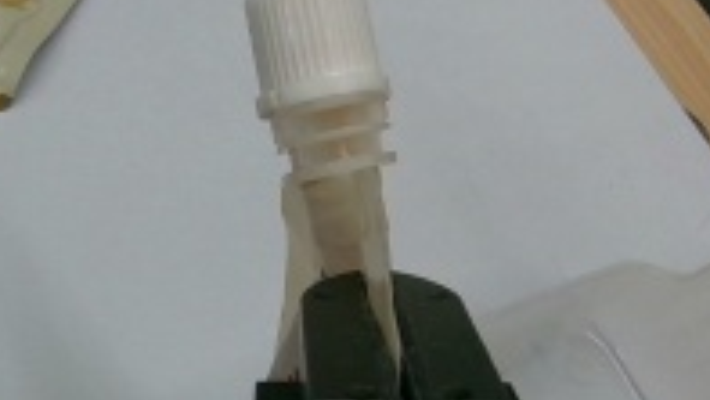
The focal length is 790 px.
1. Can you tell how far the point at <369, 304> is from the camera? Round it.
~4 inches
2. What's the distance between the point at <448, 322> and the point at <625, 326>? Round it.
~11 inches
3. Tell me the distance between the point at <657, 275> and the point at <52, 99>. Round it.
~10 inches
